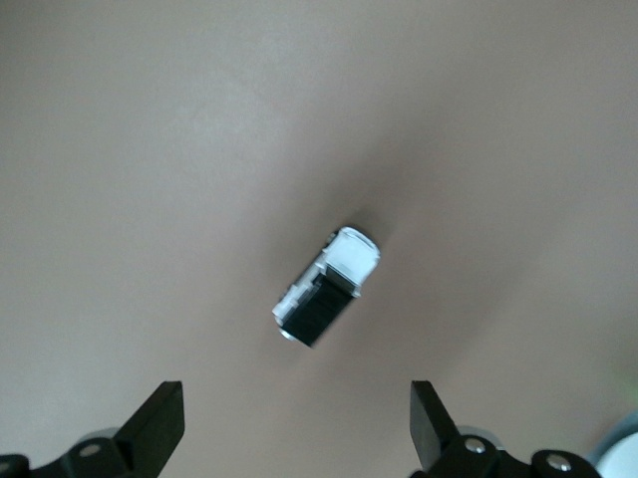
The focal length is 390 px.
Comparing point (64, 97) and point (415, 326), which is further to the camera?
point (415, 326)

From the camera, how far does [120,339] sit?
0.41 meters

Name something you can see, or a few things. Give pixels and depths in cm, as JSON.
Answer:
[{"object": "jeep", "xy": [327, 286], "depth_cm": 37.3}]

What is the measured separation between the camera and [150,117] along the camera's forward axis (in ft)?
1.18

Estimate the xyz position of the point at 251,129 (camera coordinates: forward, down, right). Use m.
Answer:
(0.371, -0.109, -0.068)

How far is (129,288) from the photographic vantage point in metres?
0.40

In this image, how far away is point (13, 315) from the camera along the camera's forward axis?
1.302 feet

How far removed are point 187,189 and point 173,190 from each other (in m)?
0.01

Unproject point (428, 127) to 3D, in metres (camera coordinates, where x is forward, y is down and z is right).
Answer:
(0.386, -0.116, 0.106)

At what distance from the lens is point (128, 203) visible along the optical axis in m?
0.38

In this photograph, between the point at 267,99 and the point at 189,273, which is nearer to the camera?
the point at 267,99

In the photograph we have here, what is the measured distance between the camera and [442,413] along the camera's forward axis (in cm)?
12.3

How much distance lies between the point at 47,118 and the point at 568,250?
55.4cm

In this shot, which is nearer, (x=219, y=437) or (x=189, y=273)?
(x=189, y=273)

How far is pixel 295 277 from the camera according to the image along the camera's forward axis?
1.365 ft

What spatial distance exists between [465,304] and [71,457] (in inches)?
16.22

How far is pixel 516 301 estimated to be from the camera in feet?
1.47

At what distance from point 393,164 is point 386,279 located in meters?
0.12
